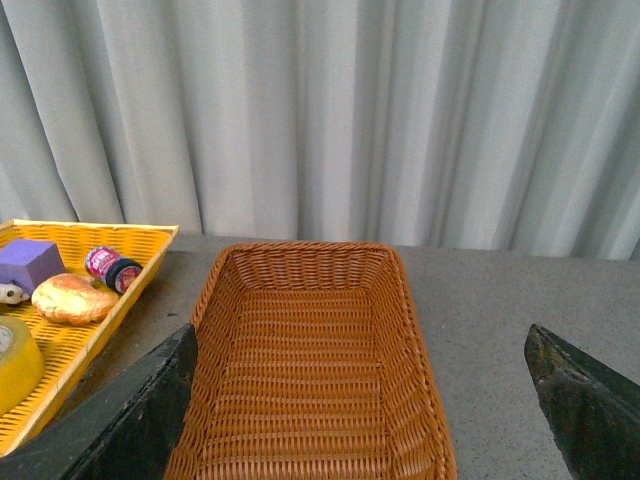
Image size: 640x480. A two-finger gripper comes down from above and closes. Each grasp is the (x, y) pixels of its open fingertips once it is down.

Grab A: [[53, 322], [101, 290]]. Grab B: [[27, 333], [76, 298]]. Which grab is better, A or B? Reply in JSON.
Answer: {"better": "A", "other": "finger_hits_object"}

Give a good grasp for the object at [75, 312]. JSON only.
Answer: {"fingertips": [[37, 319], [96, 284]]}

